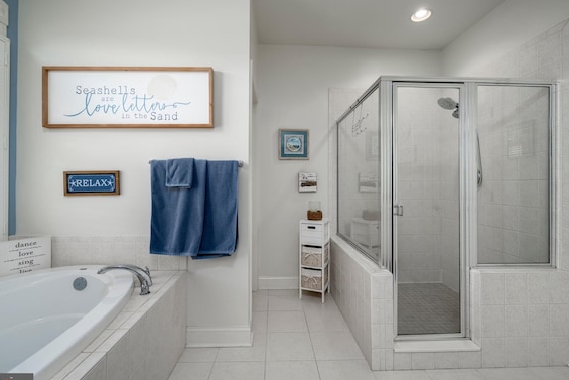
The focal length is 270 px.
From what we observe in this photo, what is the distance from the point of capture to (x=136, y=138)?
195 centimetres

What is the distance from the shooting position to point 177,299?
1813mm

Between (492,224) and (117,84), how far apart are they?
2746mm

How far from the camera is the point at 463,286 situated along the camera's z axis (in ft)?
6.00

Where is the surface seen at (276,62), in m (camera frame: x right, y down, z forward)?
(-0.09, -1.42, 3.02)

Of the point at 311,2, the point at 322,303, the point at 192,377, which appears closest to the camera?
the point at 192,377

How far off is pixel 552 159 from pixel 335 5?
1.99m

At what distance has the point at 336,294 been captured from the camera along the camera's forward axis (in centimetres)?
265

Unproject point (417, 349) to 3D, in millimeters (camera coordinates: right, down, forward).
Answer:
(817, 974, 1715)

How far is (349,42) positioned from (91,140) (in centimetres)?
263

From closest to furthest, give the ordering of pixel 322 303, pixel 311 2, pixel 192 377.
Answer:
pixel 192 377
pixel 311 2
pixel 322 303

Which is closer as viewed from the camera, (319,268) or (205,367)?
(205,367)

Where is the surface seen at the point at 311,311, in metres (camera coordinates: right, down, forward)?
(0.25, 1.10, 2.53)

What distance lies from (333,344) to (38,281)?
6.34 ft

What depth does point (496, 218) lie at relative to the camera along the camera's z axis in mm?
1847

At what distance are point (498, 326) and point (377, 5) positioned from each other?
2568mm

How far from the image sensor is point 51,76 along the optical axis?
74.4 inches

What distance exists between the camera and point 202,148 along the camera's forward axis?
1.97 meters

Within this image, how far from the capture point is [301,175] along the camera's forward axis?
3026mm

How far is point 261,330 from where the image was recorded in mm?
2212

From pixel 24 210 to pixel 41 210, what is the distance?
11 centimetres

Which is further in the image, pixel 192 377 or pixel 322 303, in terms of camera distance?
pixel 322 303
